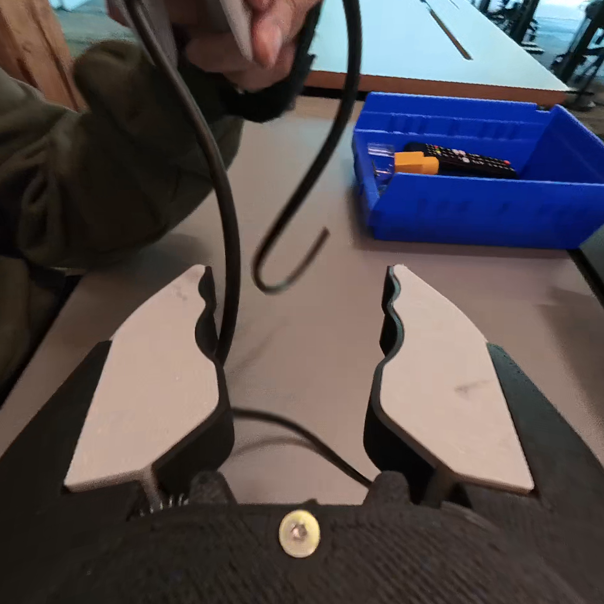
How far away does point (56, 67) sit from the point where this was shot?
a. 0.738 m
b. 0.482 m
a
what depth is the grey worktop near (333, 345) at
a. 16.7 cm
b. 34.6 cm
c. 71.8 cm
b
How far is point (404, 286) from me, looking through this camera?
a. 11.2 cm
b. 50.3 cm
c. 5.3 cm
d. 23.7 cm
a
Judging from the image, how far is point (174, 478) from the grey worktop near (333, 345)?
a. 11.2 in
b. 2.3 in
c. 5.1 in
a
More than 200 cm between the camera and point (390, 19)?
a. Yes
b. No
b
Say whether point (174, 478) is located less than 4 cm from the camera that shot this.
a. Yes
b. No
b
